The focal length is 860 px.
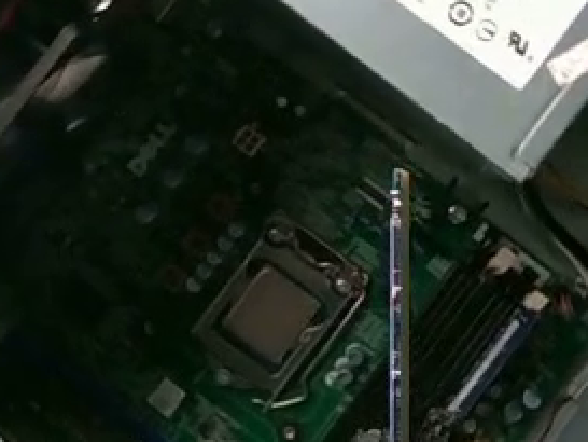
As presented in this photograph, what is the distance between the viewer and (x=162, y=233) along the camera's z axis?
1.221ft

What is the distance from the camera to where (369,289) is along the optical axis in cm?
37.0

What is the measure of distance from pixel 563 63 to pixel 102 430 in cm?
23.7

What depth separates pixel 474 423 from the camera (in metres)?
0.362

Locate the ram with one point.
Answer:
(401, 322)

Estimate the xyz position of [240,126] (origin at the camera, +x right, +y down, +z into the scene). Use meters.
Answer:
(-0.023, -0.041, 0.367)

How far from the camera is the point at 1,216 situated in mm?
299

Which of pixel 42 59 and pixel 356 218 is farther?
pixel 356 218

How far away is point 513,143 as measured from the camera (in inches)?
8.78

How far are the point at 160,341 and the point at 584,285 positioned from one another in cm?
18.4

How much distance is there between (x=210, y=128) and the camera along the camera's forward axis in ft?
1.208

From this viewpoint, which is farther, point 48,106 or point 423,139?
point 423,139

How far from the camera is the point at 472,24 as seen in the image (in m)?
0.221

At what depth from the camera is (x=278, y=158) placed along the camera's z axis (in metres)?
0.368

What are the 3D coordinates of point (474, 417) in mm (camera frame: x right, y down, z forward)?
(76, 82, 364)

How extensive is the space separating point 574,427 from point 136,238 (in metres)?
0.211

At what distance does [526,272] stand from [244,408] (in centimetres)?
13.3

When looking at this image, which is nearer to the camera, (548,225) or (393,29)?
(393,29)
